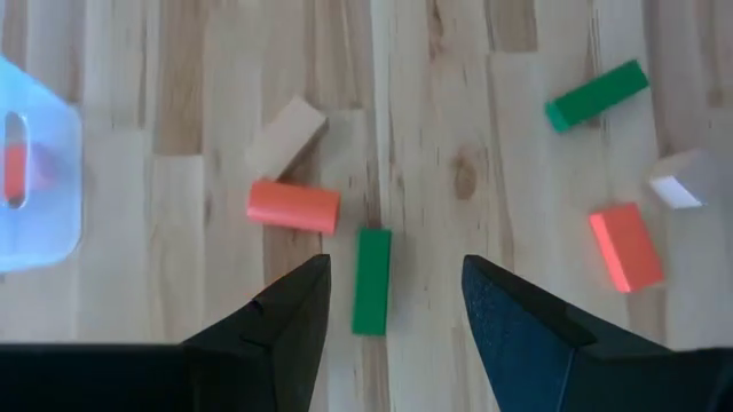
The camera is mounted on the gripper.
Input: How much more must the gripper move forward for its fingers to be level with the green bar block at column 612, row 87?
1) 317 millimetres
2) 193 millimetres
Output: 2)
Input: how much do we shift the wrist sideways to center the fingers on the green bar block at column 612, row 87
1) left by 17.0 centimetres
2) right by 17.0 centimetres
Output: 2)
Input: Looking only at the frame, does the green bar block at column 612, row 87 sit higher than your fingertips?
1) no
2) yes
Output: 2)
